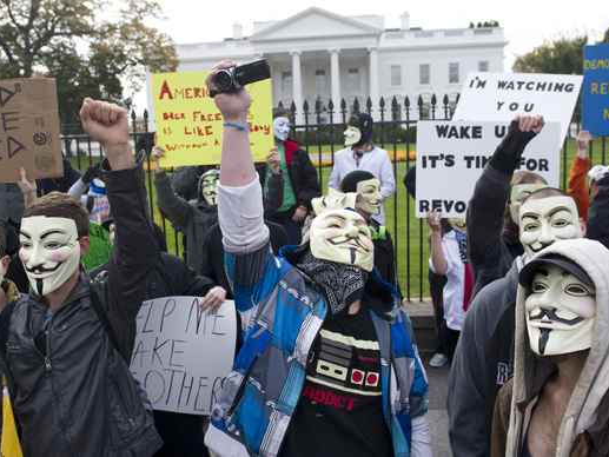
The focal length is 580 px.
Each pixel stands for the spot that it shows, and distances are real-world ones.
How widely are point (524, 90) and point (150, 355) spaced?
3.81 meters

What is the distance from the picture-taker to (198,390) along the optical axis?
131 inches

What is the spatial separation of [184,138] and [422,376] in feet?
11.9

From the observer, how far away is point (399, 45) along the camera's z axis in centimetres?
6577

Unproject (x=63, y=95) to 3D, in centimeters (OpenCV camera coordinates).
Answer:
(-1322, -727, 3258)

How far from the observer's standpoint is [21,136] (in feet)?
13.1

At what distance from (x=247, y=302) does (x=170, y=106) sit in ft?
11.5

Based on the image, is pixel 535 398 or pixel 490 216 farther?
pixel 490 216

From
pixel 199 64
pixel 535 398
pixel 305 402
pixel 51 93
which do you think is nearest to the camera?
pixel 535 398

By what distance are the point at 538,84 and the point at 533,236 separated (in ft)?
9.91

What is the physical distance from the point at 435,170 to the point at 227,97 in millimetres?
2472

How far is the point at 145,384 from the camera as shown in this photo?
3.32 meters

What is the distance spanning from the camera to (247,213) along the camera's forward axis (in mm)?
2156

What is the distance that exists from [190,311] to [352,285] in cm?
132

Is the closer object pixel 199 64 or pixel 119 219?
pixel 119 219

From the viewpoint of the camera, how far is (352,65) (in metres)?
67.0

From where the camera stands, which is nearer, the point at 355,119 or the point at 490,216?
the point at 490,216

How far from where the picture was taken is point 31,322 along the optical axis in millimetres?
2579

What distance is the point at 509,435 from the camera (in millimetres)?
1916

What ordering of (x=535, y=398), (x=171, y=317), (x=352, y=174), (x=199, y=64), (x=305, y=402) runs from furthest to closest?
(x=199, y=64), (x=352, y=174), (x=171, y=317), (x=305, y=402), (x=535, y=398)

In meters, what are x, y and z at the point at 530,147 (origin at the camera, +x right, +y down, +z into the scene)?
(1.61, -0.58, 4.11)

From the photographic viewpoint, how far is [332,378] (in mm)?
2345

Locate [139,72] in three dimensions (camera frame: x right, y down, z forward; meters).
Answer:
(-9.37, -8.88, 33.66)
